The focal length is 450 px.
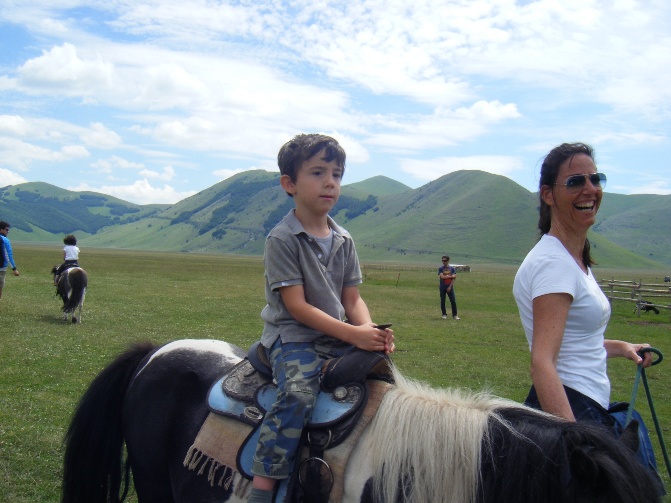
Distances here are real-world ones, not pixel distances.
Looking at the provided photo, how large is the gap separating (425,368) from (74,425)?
7.48 meters

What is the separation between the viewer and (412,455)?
5.85 feet

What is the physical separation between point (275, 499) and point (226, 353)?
1.01 m

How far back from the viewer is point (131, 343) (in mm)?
2984

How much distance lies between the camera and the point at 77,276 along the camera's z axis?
11867mm

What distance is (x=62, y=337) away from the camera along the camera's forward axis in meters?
10.2

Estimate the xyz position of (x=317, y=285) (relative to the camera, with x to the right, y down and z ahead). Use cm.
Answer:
(-9, 17, 224)

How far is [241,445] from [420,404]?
2.84 feet

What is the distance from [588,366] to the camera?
197cm

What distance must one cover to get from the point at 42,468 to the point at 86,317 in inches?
403

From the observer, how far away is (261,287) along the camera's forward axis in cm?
2880

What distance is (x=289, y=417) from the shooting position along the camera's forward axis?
194 cm

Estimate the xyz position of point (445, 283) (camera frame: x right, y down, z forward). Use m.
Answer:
(4.05, 1.19, 16.72)

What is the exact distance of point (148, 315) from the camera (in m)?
14.3

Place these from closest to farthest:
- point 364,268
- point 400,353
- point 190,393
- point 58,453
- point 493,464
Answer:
point 493,464 < point 190,393 < point 58,453 < point 400,353 < point 364,268

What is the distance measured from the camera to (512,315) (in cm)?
1938

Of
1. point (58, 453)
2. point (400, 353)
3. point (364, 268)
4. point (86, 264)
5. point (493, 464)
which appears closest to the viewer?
point (493, 464)

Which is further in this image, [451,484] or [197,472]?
[197,472]

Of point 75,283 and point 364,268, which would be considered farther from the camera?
point 364,268

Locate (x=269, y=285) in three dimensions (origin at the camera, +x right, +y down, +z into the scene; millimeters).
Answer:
(-329, 168, 2250)

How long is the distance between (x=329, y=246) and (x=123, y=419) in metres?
1.59

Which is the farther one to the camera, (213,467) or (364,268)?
(364,268)

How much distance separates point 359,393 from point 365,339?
0.80 ft
